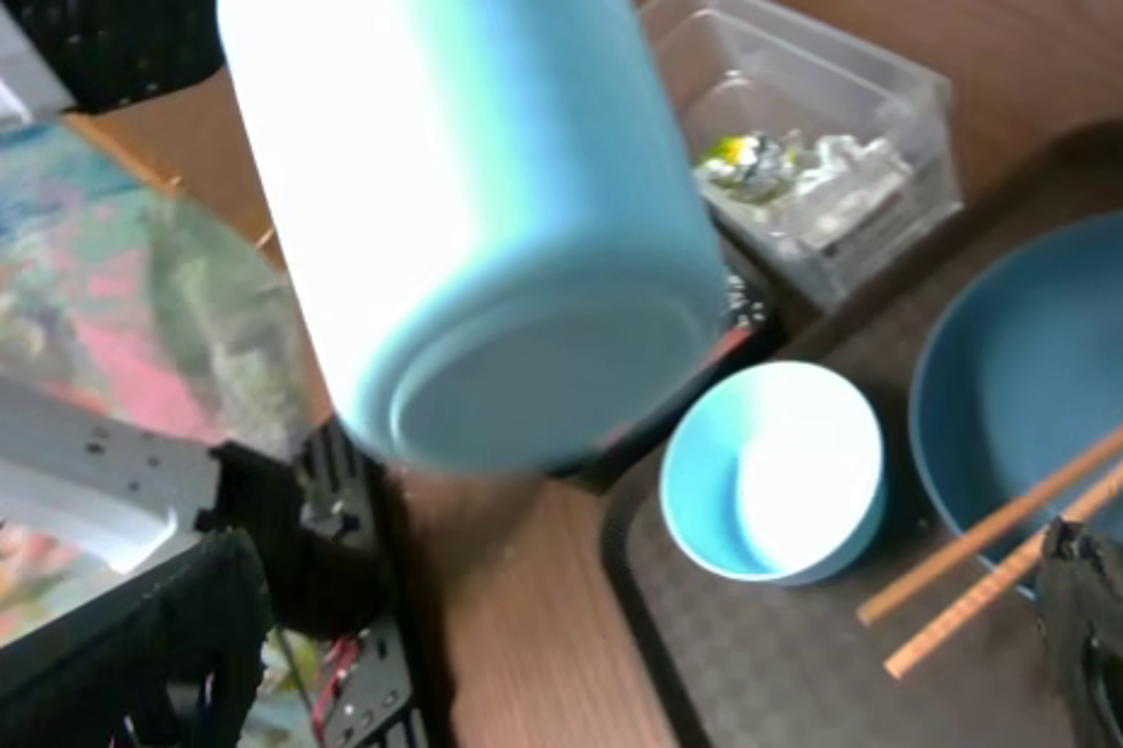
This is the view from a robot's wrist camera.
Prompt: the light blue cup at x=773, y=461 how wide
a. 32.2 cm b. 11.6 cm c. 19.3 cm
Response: b. 11.6 cm

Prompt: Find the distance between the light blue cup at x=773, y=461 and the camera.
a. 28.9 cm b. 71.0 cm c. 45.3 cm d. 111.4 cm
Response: c. 45.3 cm

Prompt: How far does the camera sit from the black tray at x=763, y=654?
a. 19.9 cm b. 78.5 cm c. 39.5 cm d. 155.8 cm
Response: c. 39.5 cm

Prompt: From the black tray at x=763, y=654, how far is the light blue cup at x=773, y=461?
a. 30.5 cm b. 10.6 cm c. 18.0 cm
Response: b. 10.6 cm

